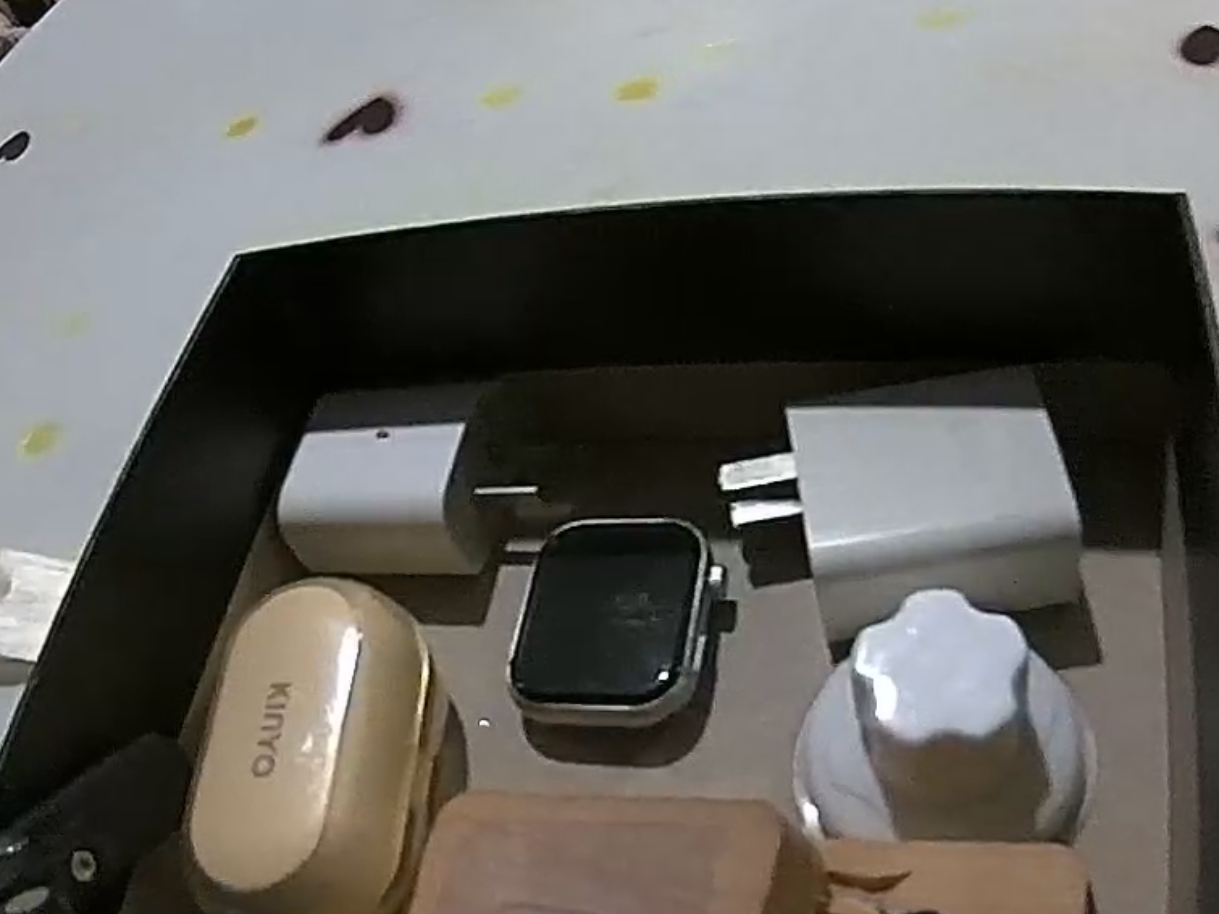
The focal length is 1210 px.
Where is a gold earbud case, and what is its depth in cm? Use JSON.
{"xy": [315, 772], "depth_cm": 21.0}
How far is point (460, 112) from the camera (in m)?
0.388
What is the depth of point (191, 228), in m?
0.399
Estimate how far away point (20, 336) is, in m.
0.396
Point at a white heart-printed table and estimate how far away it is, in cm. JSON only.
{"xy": [717, 47], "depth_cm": 37.1}
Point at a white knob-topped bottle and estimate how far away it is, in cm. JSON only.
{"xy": [945, 724], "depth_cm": 18.3}
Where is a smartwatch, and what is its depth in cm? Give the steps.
Pixel: (612, 619)
Opposite edges: (521, 607), (709, 639)
Size in the image = √((709 − 521)² + (639 − 607)²) = 191 px
Real size ≈ 4.0 cm
Depth = focal length × real size ÷ size in the image = 1210 × 4.0 ÷ 191 = 25.3 cm
